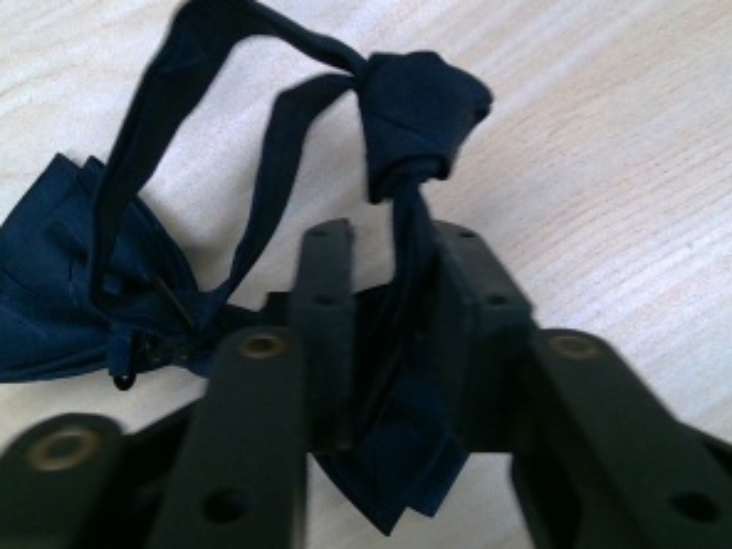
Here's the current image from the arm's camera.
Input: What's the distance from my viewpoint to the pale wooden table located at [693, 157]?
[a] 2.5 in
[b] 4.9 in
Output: b
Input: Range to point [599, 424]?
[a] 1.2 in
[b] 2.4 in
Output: b
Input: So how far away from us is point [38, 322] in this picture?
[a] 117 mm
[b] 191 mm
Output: a
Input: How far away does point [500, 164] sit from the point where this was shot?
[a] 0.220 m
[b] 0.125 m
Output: b
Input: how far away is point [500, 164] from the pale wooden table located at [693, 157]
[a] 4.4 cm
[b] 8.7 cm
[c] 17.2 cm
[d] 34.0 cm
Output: a
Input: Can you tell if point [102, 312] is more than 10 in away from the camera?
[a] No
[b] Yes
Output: a
